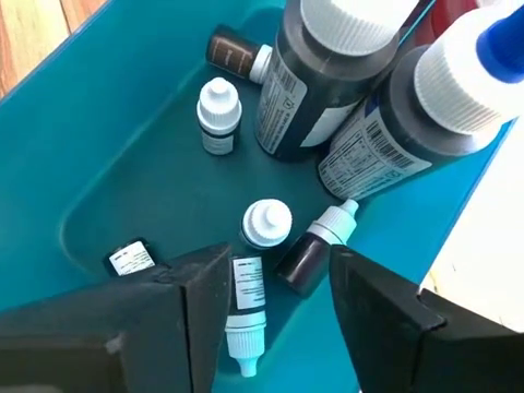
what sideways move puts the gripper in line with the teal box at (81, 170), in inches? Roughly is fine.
left by 3
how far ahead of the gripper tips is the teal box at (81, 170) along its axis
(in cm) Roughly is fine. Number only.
5
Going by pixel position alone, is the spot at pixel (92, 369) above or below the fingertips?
below
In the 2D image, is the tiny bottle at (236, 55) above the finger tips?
yes
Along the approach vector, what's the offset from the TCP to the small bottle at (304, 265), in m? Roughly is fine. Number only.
0.03
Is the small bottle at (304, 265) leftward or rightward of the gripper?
right
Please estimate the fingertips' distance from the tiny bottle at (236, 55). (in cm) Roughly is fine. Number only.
10
